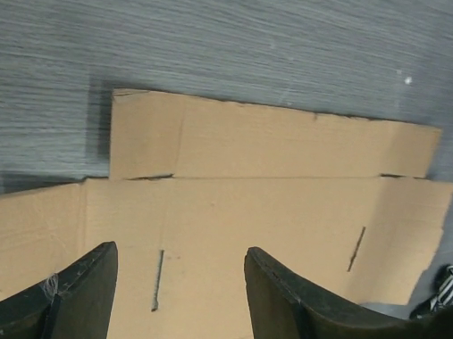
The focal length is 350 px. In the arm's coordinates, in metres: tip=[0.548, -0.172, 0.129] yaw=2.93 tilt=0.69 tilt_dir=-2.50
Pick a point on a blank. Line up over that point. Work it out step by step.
Blank: at (254, 214)
Going straight down, the gripper lands at: (104, 179)
Error right in the picture ≈ 0.134 m
Error up in the picture ≈ -0.051 m
Picture right, in the arm's axes = (cos(yaw), sin(yaw)) = (cos(2.93), sin(2.93)) = (-0.978, 0.210)
Picture up, in the arm's axes = (-sin(yaw), cos(yaw)) = (-0.210, -0.978)
Move = error right * picture right + error up * picture up = 0.134 * (-0.978, 0.210) + (-0.051) * (-0.210, -0.978) = (-0.120, 0.078) m
Goal = tip + move = (0.548, -0.172) + (-0.120, 0.078) = (0.428, -0.094) m
Distance to move = sqrt((-0.120)^2 + 0.078^2) = 0.143 m
Lined up before moving (within 0.02 m)? 0.143 >= 0.02, so no
